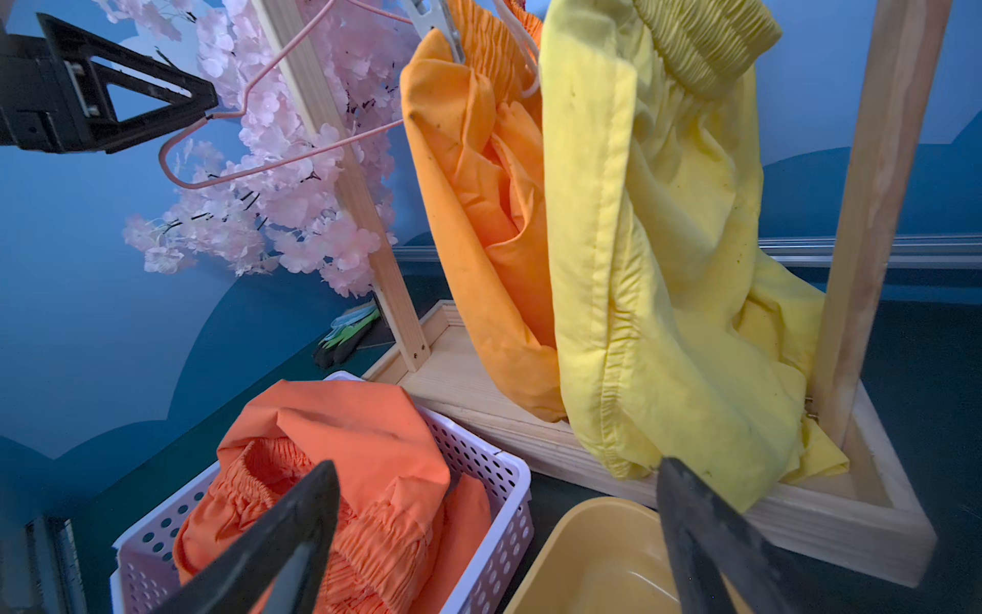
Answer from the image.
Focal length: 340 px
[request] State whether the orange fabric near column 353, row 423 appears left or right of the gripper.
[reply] left
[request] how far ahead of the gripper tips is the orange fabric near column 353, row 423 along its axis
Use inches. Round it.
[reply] 7
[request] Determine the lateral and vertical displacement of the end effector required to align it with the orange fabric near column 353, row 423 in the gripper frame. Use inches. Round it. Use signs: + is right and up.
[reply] [-5, -7]
